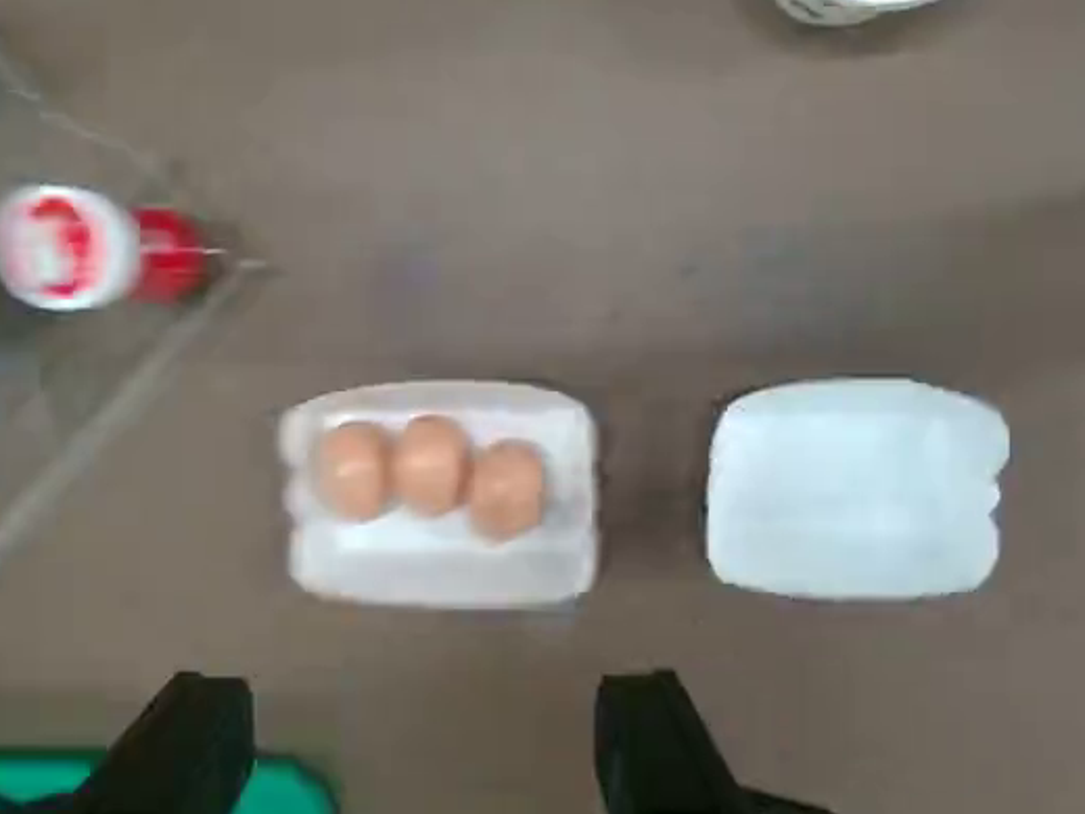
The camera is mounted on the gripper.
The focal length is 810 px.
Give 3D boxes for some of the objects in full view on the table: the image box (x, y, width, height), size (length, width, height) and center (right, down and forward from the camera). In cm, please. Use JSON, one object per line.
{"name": "white carton lid", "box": [707, 379, 303, 222], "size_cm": [14.7, 11.7, 3.7], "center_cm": [16.3, 4.3, 45.1]}
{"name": "white egg carton", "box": [278, 381, 320, 228], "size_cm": [18.2, 12.6, 2.7], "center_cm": [-6.0, 5.0, 46.6]}

